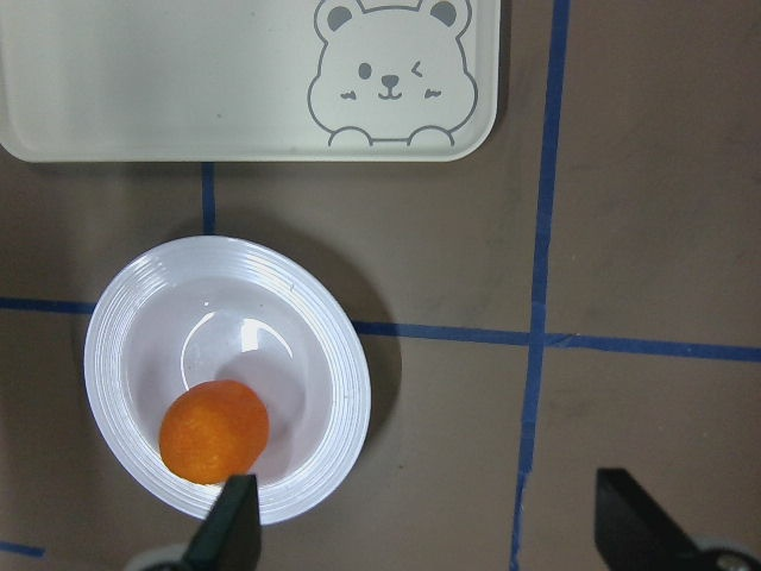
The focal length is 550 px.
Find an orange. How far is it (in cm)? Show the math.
Location: (215, 427)
Edges: (161, 431), (268, 431)
Size in pixels = 268 - 161 = 107 px
Actual size ≈ 7.3 cm
Depth = focal length · actual size / size in pixels = 550 · 7.3 / 107 = 37.5 cm
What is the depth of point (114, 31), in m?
0.40
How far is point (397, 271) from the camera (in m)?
0.40
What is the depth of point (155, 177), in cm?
41.8
